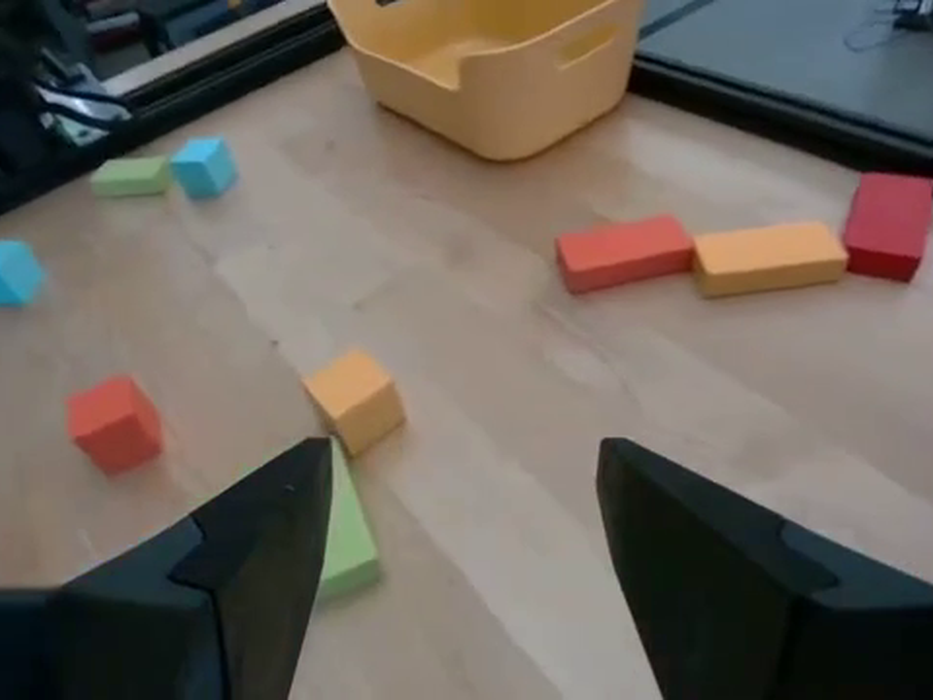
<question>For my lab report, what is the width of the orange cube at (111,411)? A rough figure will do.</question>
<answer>around 4 centimeters</answer>
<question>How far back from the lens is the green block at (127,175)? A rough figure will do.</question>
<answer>around 47 centimeters</answer>
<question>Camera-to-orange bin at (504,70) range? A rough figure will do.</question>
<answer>around 35 centimeters</answer>
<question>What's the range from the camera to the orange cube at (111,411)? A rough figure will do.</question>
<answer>around 28 centimeters</answer>
